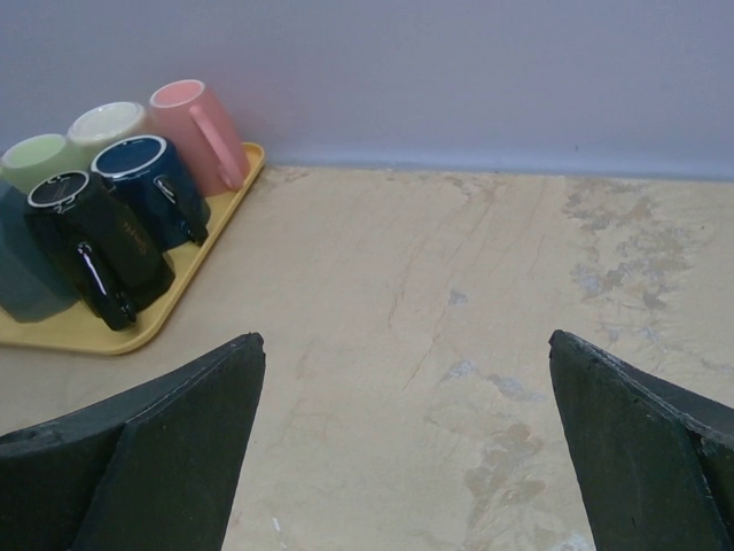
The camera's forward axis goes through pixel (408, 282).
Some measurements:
Input: The pink mug's position minus the fingertip position, in camera axes x right, y down, z forward, units of centimetres: what is it?
Output: (-21.5, -18.8, 34.6)
